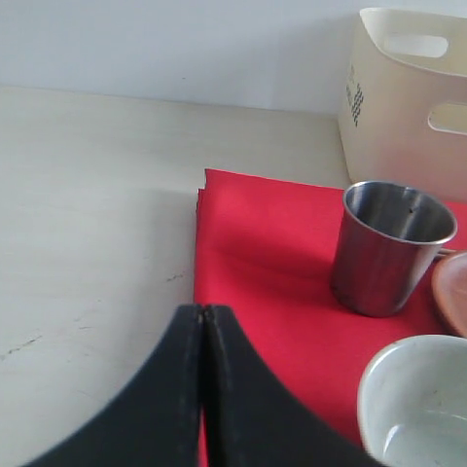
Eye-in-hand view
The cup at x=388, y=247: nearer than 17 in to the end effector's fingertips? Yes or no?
yes
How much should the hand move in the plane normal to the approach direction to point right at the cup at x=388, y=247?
4.7 in right, then 2.4 in down
